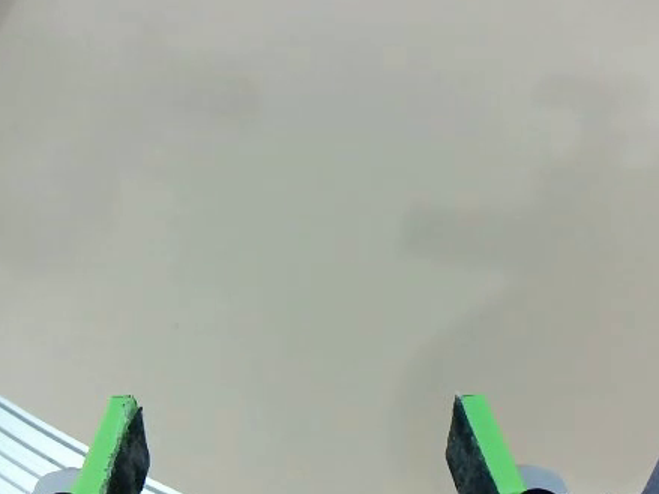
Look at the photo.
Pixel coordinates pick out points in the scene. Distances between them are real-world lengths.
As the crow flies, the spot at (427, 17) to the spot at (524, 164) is 0.132 m.
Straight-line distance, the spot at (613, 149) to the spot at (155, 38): 0.361 m.
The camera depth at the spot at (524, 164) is 0.377 m.
